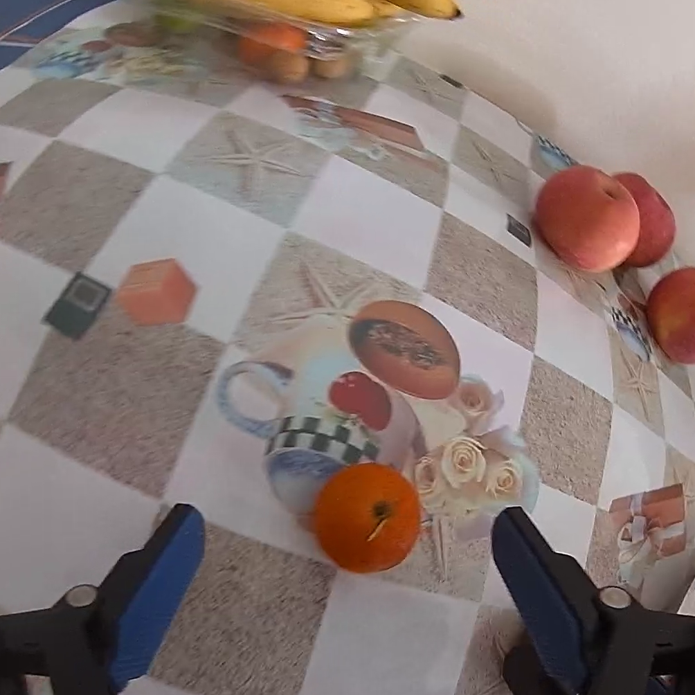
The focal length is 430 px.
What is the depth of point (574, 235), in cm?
22.0
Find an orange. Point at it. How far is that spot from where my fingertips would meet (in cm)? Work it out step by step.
Where the fingertips would meet: at (344, 502), depth ≈ 13.1 cm
Orange: at (367, 509), depth ≈ 12.5 cm
Forward = object depth - fingertip depth = 12.5 - 13.1 = -0.6 cm
Right of the fingertips ≈ 0.7 cm
Down from the fingertips ≈ 0.1 cm
Straight-line distance = √(forward² + right² + down²) = √((-0.6)² + 0.7² + 0.1²) = 0.9 cm
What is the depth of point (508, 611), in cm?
16.0
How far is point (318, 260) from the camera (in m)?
0.176
